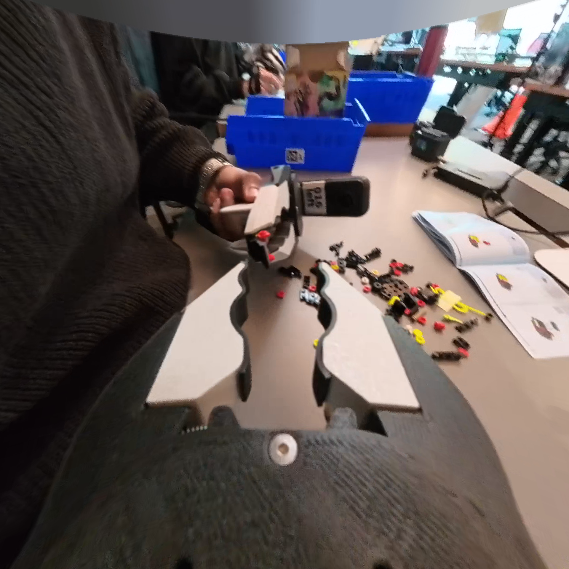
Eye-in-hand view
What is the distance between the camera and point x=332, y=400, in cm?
About 7.3 centimeters.

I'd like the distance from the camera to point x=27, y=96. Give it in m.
About 0.127 meters.

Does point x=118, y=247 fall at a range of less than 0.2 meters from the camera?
No.

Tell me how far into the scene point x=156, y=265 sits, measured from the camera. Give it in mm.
About 256 millimeters.

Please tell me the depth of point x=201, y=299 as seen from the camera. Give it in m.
About 0.100 meters.

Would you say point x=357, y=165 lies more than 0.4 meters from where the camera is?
Yes.

